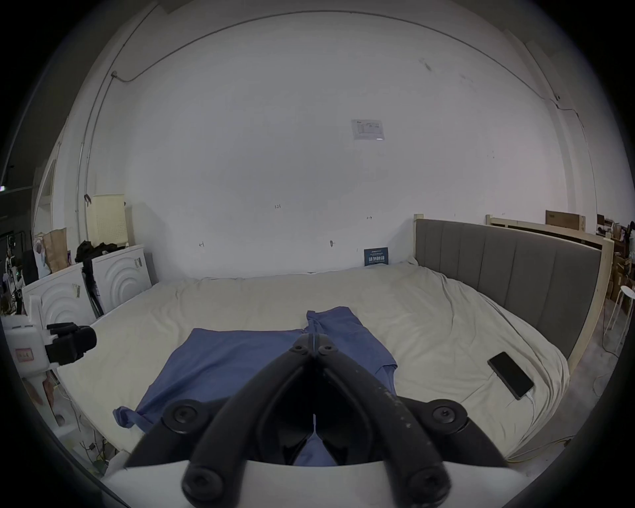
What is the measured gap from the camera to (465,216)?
3.962 feet

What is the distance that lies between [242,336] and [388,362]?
1.497ft

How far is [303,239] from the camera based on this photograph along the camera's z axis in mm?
1245

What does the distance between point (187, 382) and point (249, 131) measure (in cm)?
142.0

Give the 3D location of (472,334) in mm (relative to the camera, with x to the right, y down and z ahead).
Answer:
(461, 236, 399)

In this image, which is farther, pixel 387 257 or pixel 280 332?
pixel 387 257

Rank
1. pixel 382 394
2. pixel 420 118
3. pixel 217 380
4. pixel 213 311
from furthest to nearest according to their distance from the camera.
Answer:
pixel 420 118
pixel 213 311
pixel 217 380
pixel 382 394

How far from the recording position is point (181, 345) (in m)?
0.476

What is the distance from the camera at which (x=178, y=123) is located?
1.029 m

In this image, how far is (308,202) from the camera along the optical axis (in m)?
1.198

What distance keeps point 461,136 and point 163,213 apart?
2.591 meters

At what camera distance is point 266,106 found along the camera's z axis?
1.042 meters

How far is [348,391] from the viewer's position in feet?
0.190

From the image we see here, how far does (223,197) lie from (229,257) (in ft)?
1.404

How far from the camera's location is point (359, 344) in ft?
1.572

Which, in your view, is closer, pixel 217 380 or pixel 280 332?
pixel 217 380

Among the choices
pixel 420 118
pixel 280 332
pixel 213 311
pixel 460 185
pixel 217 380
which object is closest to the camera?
pixel 217 380

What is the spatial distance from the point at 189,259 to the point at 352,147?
1479 mm

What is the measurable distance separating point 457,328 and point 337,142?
4.010ft

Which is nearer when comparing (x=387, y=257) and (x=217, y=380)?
(x=217, y=380)

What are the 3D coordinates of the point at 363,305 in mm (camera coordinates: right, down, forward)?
(180, 201, 709)

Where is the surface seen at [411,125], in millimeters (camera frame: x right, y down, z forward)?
(697, -962, 1070)

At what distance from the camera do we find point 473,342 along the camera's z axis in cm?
37.3
